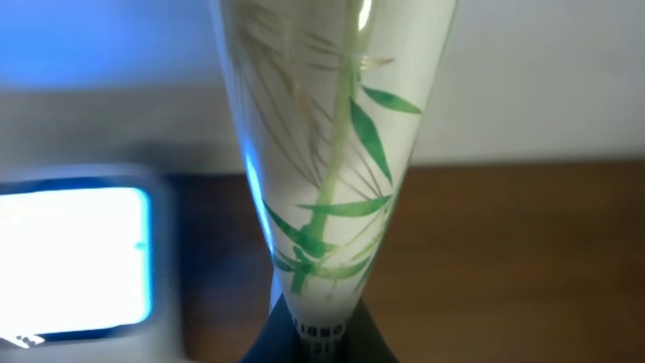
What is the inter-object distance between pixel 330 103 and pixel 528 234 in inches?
7.67

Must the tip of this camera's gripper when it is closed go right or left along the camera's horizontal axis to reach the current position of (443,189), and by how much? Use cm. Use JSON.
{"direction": "right", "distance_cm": 10.1}

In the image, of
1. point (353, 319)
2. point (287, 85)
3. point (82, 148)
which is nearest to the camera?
point (353, 319)

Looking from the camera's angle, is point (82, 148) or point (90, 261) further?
point (82, 148)

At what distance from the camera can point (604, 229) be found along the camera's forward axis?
9.93 inches

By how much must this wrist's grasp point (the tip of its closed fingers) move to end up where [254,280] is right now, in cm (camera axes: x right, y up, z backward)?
(-4.6, -3.7, -13.8)

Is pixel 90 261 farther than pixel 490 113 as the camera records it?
No

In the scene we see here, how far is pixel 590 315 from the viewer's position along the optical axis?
22.9cm

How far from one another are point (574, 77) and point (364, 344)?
0.253 meters

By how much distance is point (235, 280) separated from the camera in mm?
233

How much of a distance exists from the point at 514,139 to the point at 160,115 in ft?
0.907

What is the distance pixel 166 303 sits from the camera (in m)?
0.222

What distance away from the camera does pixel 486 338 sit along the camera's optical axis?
22.3 cm

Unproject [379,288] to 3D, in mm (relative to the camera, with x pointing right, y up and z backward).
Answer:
(43, -78, -234)

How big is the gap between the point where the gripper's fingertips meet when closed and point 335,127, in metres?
0.095

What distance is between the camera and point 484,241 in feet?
0.813

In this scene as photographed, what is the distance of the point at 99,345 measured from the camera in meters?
0.164

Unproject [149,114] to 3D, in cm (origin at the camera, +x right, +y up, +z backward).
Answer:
(-11.4, 4.4, -21.9)

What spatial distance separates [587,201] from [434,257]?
0.451ft

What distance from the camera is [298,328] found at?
7.0 centimetres

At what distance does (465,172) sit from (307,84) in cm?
16.9

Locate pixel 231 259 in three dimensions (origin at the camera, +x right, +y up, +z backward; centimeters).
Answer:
(-6.4, -5.8, -23.7)

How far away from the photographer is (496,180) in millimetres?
267

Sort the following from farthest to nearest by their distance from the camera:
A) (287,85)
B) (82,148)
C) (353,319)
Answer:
(82,148) > (287,85) > (353,319)

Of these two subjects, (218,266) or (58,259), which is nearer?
(58,259)

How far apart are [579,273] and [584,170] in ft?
0.289

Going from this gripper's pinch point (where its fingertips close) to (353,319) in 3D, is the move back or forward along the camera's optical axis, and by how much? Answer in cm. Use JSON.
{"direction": "back", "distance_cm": 2.5}
